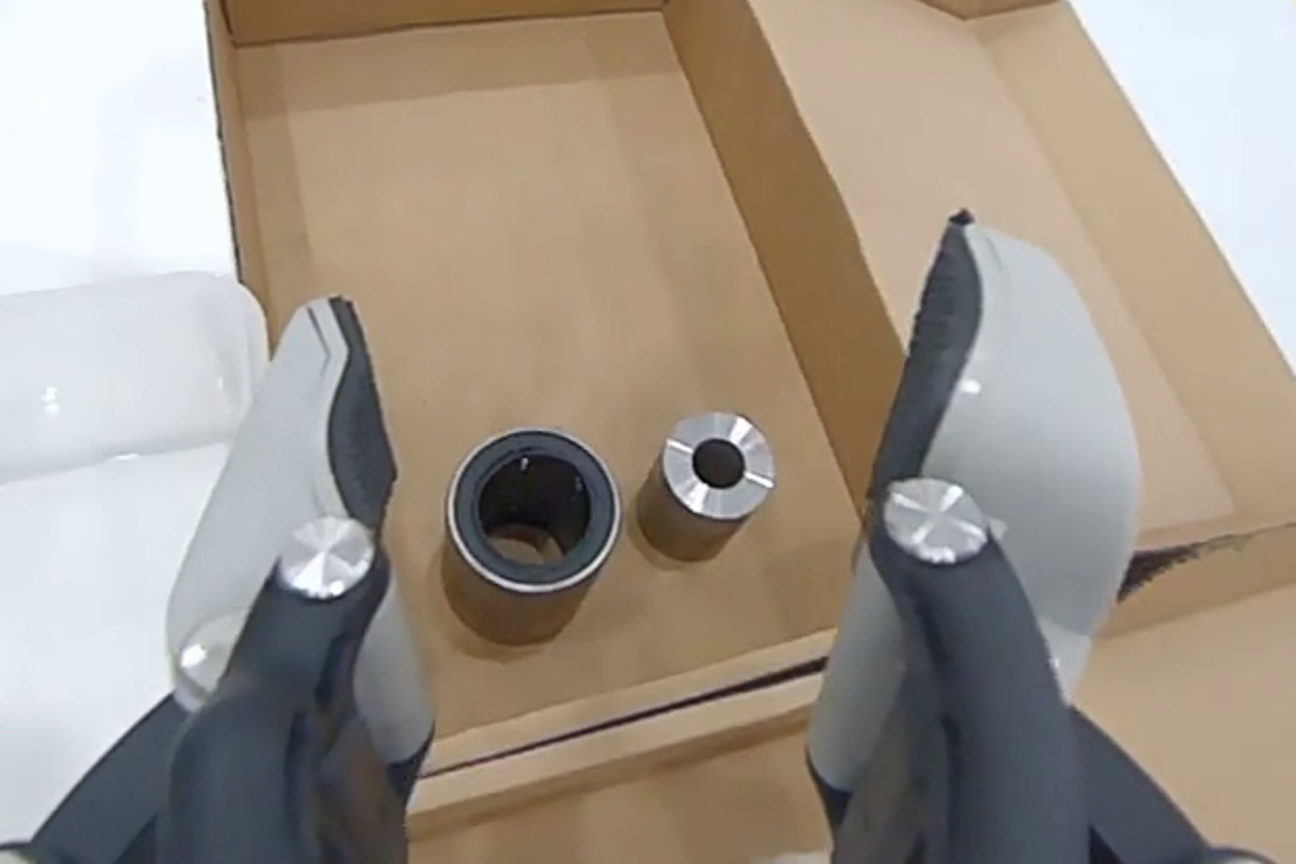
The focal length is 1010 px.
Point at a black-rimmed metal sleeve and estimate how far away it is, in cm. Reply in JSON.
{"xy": [532, 534], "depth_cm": 33.6}
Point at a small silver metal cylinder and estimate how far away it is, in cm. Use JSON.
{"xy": [708, 480], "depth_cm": 35.1}
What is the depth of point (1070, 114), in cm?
54.9
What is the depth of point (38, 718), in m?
0.31
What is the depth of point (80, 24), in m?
0.44
